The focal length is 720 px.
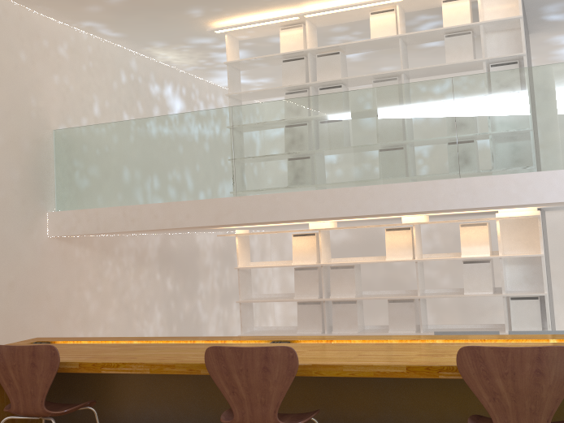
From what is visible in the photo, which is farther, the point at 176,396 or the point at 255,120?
the point at 255,120

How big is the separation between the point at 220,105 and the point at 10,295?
15.8 ft

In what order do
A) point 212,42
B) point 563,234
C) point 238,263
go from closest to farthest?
1. point 238,263
2. point 212,42
3. point 563,234

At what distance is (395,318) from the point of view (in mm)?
6654

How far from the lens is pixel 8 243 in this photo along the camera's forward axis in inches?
238

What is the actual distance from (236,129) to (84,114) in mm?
1982

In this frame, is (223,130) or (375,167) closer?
(375,167)

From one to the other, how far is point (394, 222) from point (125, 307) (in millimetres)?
4024

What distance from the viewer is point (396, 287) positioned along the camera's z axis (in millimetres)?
10770

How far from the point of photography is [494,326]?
6588mm

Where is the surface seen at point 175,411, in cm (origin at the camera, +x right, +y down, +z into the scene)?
(-56, 106, 387)

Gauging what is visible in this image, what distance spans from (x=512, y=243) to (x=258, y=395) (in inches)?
171

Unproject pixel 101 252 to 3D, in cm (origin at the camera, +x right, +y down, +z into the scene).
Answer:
(-181, 41, 727)

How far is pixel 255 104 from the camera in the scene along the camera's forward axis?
5.92 meters

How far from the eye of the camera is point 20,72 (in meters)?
6.29

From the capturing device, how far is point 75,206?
21.5 ft

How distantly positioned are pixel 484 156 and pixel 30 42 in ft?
13.4

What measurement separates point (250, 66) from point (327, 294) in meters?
2.45

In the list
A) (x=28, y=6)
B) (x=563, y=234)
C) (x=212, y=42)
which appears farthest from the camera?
(x=563, y=234)

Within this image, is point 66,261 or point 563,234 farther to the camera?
point 563,234

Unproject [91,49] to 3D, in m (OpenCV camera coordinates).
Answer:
(-1.95, -1.66, 7.30)

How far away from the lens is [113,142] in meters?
6.41

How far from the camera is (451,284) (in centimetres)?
1048
